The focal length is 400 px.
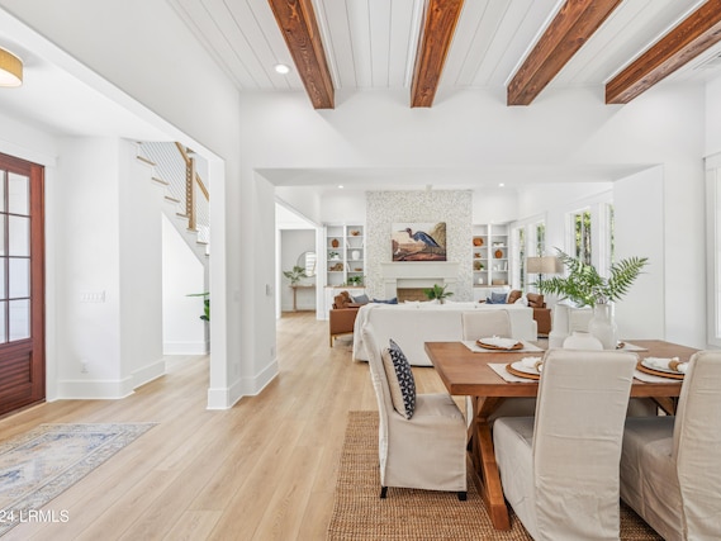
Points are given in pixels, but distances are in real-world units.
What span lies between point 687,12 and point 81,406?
5.76m

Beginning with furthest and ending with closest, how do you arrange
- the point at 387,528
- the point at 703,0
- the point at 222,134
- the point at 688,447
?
the point at 222,134, the point at 703,0, the point at 387,528, the point at 688,447

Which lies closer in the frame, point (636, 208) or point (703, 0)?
point (703, 0)

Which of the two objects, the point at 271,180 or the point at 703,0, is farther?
the point at 271,180

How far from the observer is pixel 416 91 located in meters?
3.51

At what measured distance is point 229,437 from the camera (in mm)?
3050

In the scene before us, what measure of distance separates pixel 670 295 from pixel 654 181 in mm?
1123

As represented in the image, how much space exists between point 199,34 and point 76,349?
3168 millimetres

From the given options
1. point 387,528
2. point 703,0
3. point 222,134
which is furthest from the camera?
point 222,134

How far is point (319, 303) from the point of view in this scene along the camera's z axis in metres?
9.69

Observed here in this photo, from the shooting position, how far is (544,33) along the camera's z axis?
2750 millimetres

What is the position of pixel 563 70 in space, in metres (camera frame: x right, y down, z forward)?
(1.81, -1.78, 3.49)

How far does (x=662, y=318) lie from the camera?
3.77 metres

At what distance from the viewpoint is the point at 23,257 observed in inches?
148

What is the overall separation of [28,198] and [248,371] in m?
2.60

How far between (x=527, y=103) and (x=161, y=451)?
13.9 feet

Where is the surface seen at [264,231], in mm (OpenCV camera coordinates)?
(-1011, -415, 4236)

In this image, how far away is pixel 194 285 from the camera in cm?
587

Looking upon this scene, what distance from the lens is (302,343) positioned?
6.58 m

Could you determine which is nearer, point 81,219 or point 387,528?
point 387,528

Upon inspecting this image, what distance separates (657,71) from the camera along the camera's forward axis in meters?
3.04

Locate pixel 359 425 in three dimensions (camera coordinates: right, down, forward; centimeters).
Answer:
(-1, 124, 321)

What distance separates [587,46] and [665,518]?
3195mm
